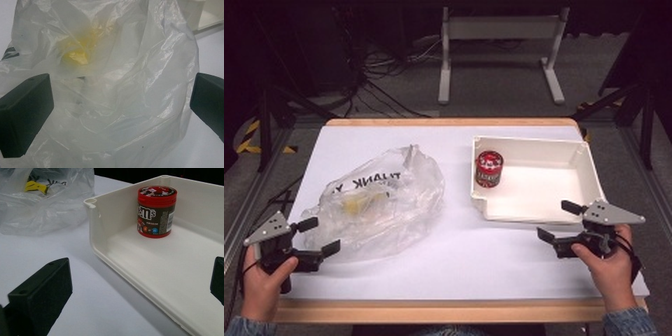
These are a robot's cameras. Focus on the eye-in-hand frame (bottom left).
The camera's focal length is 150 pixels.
For my lab report, what is the width of the jar at (x=156, y=211)? Measure in cm. Roughly is fine. Format: JSON
Answer:
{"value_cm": 6}
From this vantage point, how far off is the tray at (x=94, y=202)? Measure in cm. Roughly is fine. Format: JSON
Answer:
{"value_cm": 22}
What is the true length of the jar at (x=156, y=211), not its size in pixels? Measure in cm. Roughly is fine. Format: JSON
Answer:
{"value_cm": 9}
